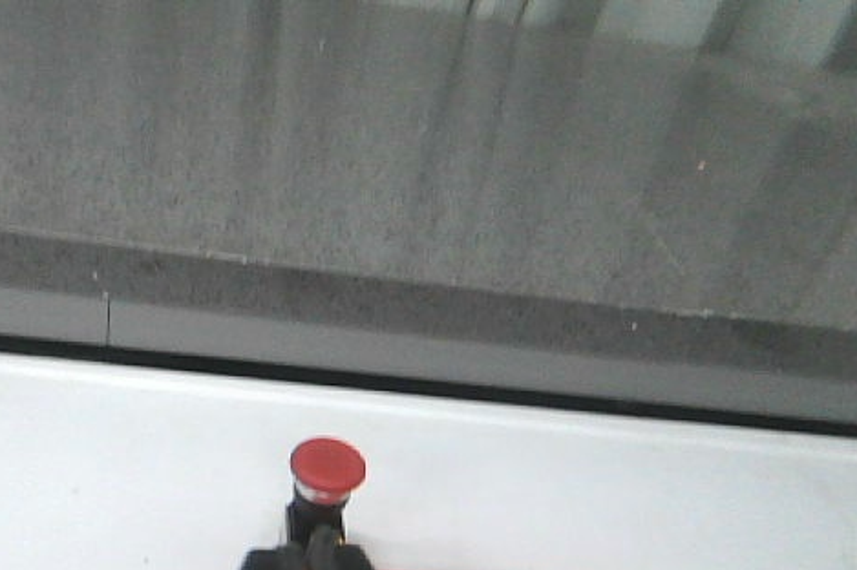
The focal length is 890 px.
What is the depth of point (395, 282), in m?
0.555
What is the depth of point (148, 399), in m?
0.576
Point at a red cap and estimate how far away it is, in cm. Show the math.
Pixel: (327, 466)
Edge pixels: (293, 470), (364, 470)
Apparent size = 364 - 293 = 71 px
Real size ≈ 3.6 cm
Depth = focal length · real size / apparent size = 890 · 3.6 / 71 = 45.1 cm
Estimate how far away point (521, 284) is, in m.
0.570
